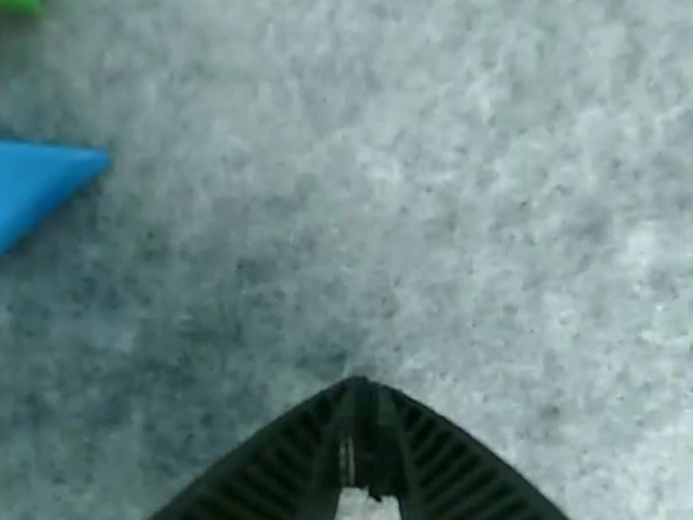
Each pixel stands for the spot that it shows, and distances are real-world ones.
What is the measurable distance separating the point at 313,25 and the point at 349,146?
0.073 feet

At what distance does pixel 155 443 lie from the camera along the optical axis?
0.134 metres

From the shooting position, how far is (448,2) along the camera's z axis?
122 millimetres

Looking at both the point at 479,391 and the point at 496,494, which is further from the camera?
the point at 479,391

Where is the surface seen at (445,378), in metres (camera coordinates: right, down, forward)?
(0.018, 0.022, 0.127)

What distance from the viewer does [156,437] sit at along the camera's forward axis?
0.438 ft

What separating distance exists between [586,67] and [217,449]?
0.098 meters

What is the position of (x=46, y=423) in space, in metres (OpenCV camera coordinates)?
(-0.056, 0.031, 0.136)

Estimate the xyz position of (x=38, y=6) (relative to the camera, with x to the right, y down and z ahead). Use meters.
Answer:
(-0.054, -0.045, 0.129)

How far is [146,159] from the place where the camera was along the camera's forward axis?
0.130 meters

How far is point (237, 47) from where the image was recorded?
127mm

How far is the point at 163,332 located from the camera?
0.132 meters

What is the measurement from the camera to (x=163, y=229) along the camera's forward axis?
0.131 meters

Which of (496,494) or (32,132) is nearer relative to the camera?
(496,494)

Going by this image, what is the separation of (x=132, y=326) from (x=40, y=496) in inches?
1.48

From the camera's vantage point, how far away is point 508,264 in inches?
4.90

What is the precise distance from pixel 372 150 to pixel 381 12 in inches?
0.96

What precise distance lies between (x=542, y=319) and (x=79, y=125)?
0.301 feet

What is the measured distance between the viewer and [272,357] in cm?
13.0
